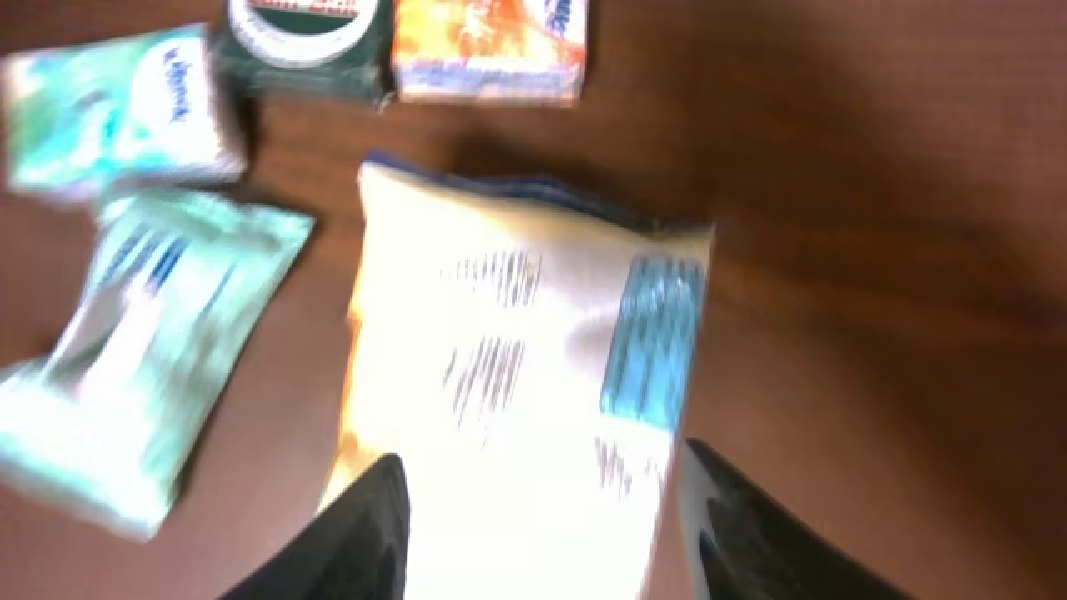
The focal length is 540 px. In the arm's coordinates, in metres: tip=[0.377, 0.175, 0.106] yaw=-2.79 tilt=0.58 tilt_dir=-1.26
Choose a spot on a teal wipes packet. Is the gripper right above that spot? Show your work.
Teal wipes packet: at (105, 402)
Where the gripper would land: (522, 431)
Error right in the image ≈ -0.137 m
Error up in the image ≈ 0.012 m
Image right, in the arm's axes = (cos(yaw), sin(yaw)) = (cos(-2.79), sin(-2.79)) = (-0.939, -0.344)
Image up, in the arm's axes = (-sin(yaw), cos(yaw)) = (0.344, -0.939)
Move = error right × image right + error up × image up = -0.137 × (-0.939, -0.344) + 0.012 × (0.344, -0.939) = (0.133, 0.036) m
Goal = tip + move = (0.377, 0.175) + (0.133, 0.036) = (0.510, 0.211) m
Length of the move = √(0.133² + 0.036²) = 0.138 m
Lined up (within 0.02 m)? 0.138 ≥ 0.02, so no
